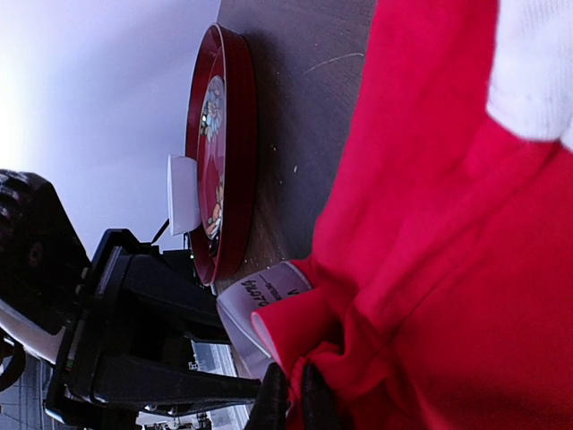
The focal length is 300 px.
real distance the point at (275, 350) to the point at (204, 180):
27.9 centimeters
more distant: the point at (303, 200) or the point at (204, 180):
the point at (204, 180)
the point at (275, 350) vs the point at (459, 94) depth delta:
2.2 centimeters
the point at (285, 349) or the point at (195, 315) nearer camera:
the point at (285, 349)
